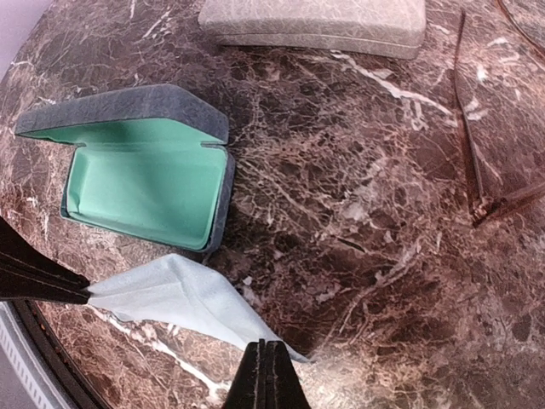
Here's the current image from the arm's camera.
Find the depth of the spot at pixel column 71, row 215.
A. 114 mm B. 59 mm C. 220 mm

C

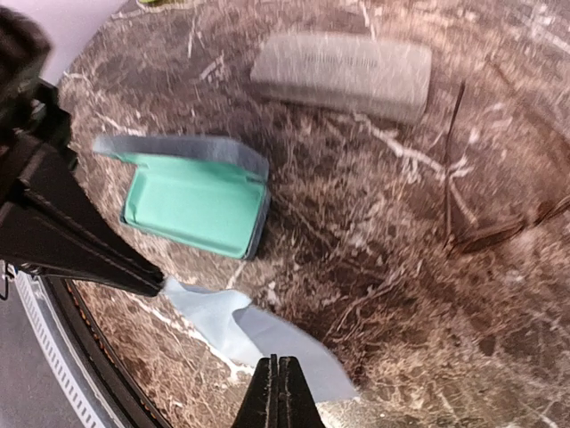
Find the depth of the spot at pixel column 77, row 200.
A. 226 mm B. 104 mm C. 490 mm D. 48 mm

B

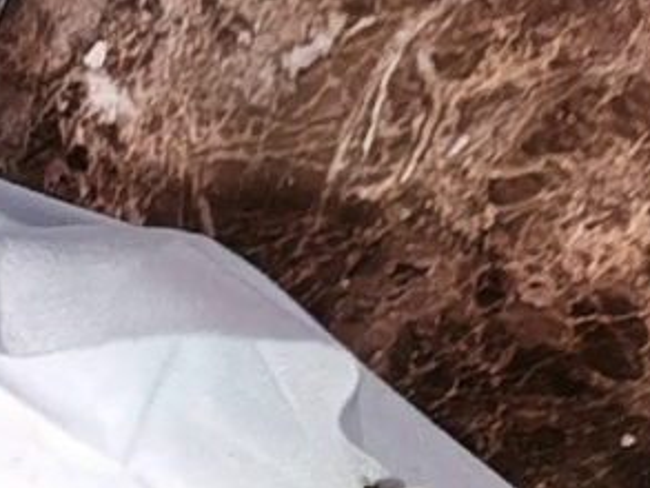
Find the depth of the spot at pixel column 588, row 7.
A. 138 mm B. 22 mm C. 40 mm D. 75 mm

A

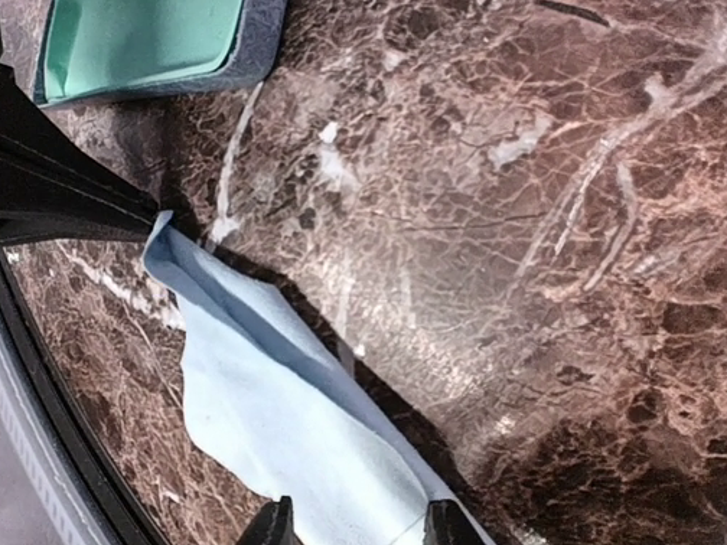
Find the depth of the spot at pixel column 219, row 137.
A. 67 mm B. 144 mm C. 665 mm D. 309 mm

B

